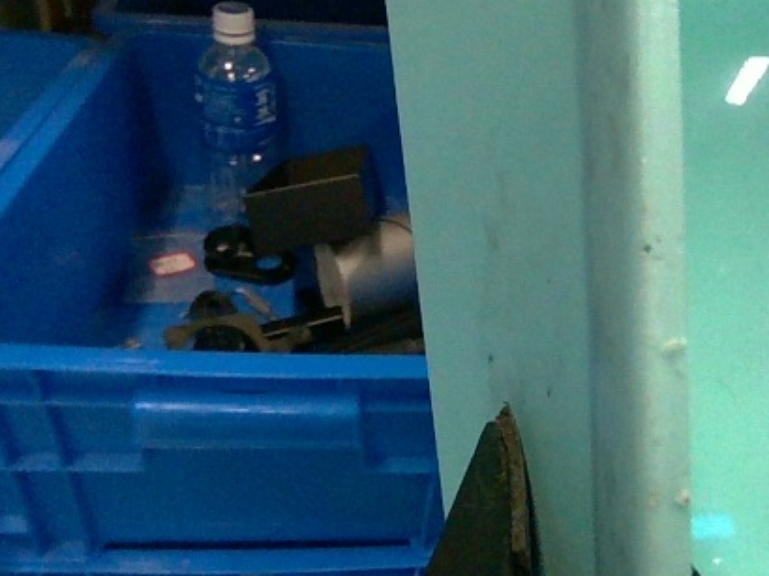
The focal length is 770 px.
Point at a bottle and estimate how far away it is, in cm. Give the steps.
Position in the image: (233, 81)
Endpoints: (201, 116), (276, 108)
Apparent size = √((276 - 201)² + (116 - 108)²) = 75 px
Actual size ≈ 6.0 cm
Distance from the camera = focal length · actual size / apparent size = 770 · 6.0 / 75 = 61.6 cm
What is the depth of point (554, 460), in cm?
7.9
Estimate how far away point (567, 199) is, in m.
0.070
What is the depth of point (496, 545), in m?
0.073
